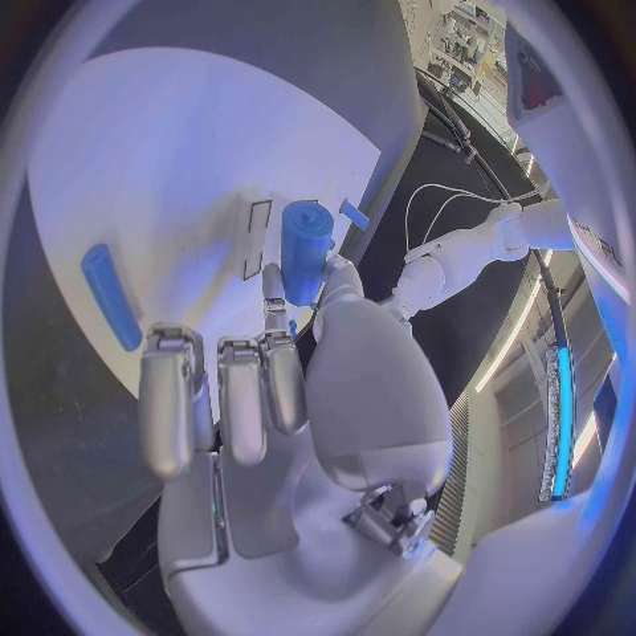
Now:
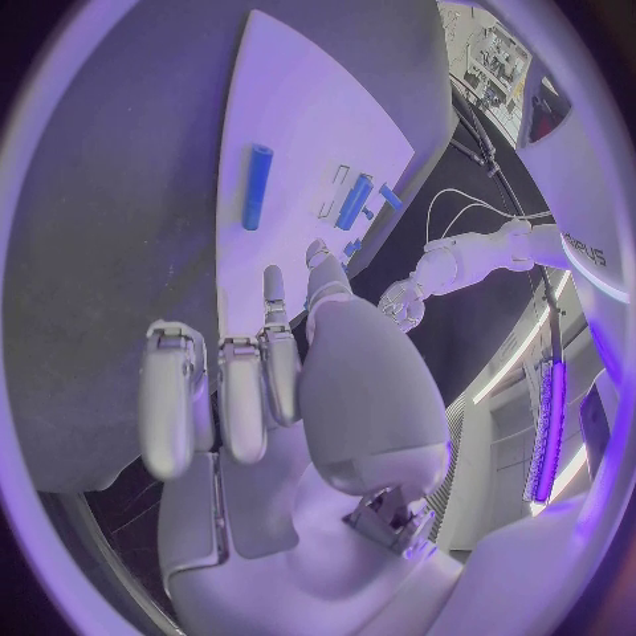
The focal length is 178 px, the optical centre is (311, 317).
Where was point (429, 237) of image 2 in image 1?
[410, 245]
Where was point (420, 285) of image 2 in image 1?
[403, 306]
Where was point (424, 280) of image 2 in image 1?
[408, 297]
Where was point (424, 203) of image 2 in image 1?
[399, 210]
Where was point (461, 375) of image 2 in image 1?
[461, 374]
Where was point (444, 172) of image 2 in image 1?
[418, 169]
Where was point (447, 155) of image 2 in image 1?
[419, 149]
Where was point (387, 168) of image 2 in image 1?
[346, 182]
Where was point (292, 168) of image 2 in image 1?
[173, 245]
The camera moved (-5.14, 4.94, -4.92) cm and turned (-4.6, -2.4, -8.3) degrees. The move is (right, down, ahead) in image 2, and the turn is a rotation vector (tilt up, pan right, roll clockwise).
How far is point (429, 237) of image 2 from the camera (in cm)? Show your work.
Match in image 1: (410, 245)
Lens distortion: too large to triangulate
Depth ≈ 65.8 cm
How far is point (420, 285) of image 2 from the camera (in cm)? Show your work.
Match in image 1: (403, 306)
Lens distortion: too large to triangulate
Depth ≈ 40.5 cm
